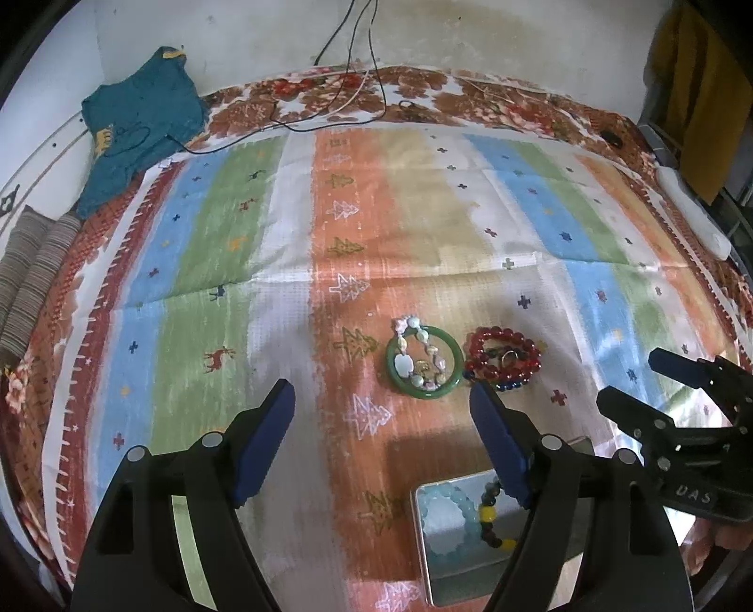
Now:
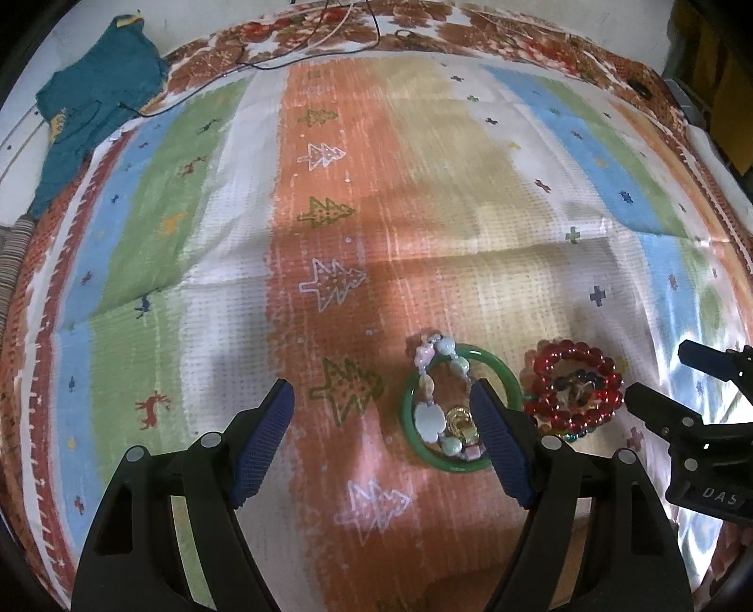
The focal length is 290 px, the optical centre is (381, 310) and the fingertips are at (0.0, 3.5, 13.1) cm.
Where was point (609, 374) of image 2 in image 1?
[529, 350]
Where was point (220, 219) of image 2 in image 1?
[274, 245]
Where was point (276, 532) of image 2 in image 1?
[303, 429]
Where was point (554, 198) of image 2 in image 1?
[498, 240]
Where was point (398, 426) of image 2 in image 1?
[385, 367]
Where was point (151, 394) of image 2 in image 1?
[219, 348]
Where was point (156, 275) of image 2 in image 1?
[226, 274]
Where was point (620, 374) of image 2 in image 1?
[539, 350]
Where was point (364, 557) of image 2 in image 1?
[359, 450]
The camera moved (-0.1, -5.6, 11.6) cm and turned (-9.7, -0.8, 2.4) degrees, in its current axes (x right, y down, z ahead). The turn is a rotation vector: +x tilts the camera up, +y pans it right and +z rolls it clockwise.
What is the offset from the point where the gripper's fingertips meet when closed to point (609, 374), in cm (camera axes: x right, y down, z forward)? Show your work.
Match in image 1: (529, 350)
Lens distortion: too large to triangulate
Depth ≈ 14.9 cm
Right of the camera ≈ 15.5 cm
Down from the camera ≈ 4.3 cm
From the fingertips = (right, down, depth) − fingertips = (15.5, 4.3, 14.9) − (0.0, 3.5, 13.1) = (15.5, 0.8, 1.8) cm
Between the fingers? no
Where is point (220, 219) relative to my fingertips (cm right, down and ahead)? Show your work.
Match in image 1: (274, 245)
Lens distortion: too large to triangulate
Depth ≈ 19.6 cm
Right of the camera ≈ -12.8 cm
Down from the camera ≈ -7.2 cm
From the fingertips = (right, down, depth) − fingertips = (-12.8, -7.2, 19.6) − (0.0, 3.5, 13.1) = (-12.8, -10.7, 6.5) cm
Between the fingers? no
